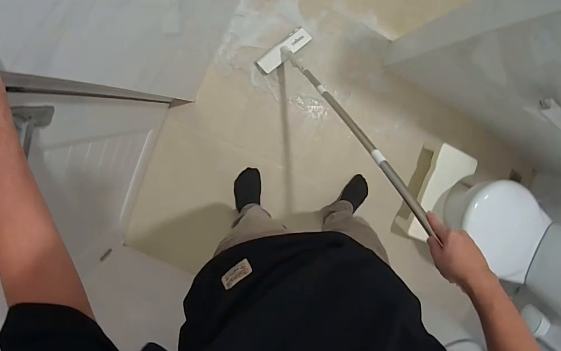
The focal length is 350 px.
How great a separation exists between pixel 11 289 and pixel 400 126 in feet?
4.563

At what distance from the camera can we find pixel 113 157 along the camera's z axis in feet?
3.160

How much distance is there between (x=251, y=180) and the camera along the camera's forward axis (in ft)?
4.524

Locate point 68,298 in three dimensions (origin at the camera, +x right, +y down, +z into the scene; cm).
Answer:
(-20.2, 11.9, 27.4)

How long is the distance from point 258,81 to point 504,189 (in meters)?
1.017

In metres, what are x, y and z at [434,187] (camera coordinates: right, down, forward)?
(0.598, 0.043, 1.249)

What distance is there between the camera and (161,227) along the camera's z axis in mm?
1384

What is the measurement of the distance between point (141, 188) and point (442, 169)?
47.04 inches

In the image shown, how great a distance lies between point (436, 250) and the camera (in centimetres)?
53.4

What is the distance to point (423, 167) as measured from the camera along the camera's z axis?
1334 mm

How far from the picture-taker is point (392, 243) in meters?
1.418

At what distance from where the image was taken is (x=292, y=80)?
1.301 m

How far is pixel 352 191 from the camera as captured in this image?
1386 mm

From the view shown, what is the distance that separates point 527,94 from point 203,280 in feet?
4.822

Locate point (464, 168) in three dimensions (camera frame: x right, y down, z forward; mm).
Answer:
(709, -31, 1196)

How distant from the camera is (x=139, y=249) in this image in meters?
1.410
